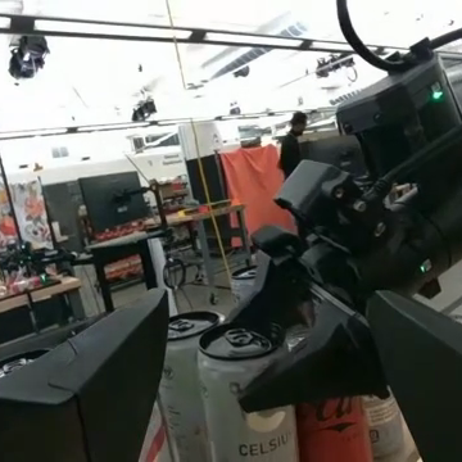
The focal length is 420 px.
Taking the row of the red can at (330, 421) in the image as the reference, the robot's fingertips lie above it.
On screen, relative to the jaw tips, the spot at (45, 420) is lower.
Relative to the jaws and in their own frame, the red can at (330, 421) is 2.2 inches to the right, 6.3 inches down and 5.0 inches forward.
